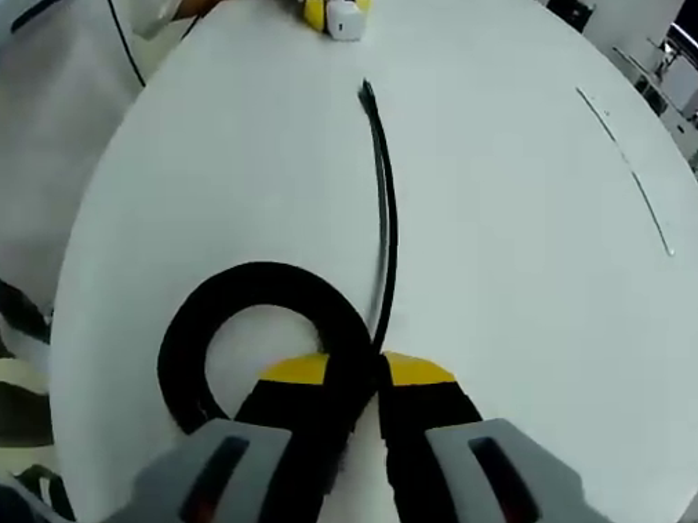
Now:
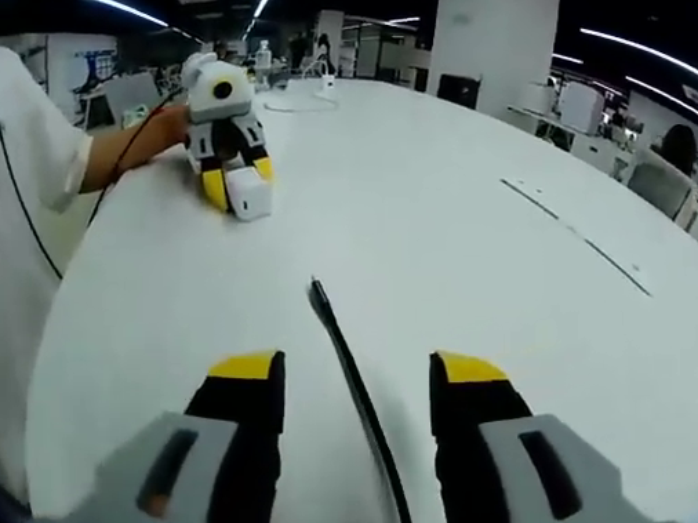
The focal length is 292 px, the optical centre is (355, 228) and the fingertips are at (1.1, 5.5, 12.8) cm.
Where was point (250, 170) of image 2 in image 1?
[349, 3]
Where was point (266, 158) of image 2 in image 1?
out of view
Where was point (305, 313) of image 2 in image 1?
[354, 106]
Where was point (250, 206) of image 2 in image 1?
[344, 28]
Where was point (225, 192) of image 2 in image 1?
[324, 16]
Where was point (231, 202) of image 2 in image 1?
[327, 24]
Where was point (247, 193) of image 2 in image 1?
[344, 18]
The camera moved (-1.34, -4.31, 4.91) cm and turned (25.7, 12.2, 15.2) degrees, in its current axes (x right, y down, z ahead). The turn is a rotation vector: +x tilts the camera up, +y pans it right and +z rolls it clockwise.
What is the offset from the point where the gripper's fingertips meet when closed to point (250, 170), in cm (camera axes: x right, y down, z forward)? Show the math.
In image 1: (349, 3)
Lens distortion: too large to triangulate
Depth ≈ 27.5 cm
Right of the camera ≈ -10.5 cm
Down from the camera ≈ -5.8 cm
Offset = (right, down, depth) − fingertips = (-10.5, -5.8, 27.5) − (1.1, 5.5, 12.8) = (-11.6, -11.3, 14.7) cm
Between the fingers? no
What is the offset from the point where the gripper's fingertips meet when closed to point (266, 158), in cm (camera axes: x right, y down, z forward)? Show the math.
In image 1: out of view, so can't triangulate
Depth ≈ 30.3 cm
Right of the camera ≈ -9.7 cm
Down from the camera ≈ -7.7 cm
Offset = (right, down, depth) − fingertips = (-9.7, -7.7, 30.3) − (1.1, 5.5, 12.8) = (-10.8, -13.2, 17.5) cm
Between the fingers? no
